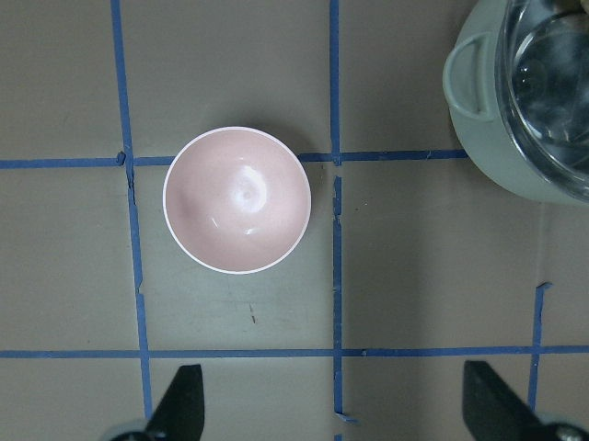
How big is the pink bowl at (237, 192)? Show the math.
Actual size ≈ 14.8 cm
Edges: (163, 200), (310, 200)
Size in the image = 310 - 163 = 147 px
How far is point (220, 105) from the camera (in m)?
0.481
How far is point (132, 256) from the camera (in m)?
0.513
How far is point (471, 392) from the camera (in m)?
0.139
